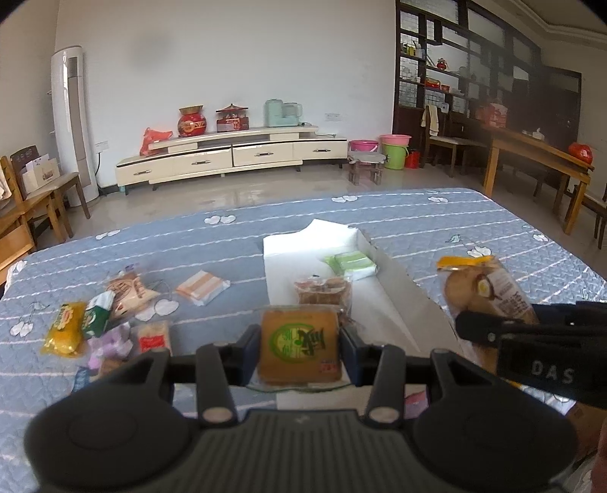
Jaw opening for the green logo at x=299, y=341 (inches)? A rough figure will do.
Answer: Close to 1 in.
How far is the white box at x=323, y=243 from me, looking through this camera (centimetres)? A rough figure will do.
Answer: It's roughly 50 cm from the lens.
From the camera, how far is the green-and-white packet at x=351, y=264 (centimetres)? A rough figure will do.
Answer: Maybe 43 cm.
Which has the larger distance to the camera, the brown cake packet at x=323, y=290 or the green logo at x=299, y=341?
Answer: I think the brown cake packet.
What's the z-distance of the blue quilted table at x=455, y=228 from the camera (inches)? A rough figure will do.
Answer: It's 23 in away.
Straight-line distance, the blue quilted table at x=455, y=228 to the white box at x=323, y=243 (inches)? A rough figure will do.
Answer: Somewhere around 13 in.
